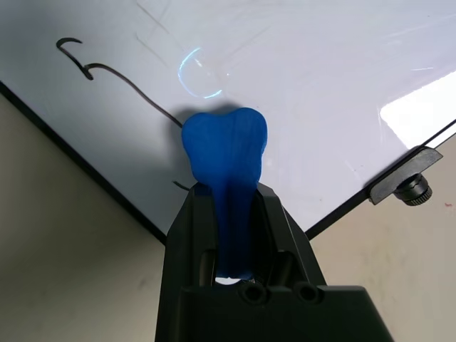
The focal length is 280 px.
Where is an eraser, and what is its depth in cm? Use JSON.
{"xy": [224, 152], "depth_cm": 12.2}
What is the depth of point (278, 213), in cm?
10.3
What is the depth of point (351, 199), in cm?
14.5
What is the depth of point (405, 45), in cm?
11.8
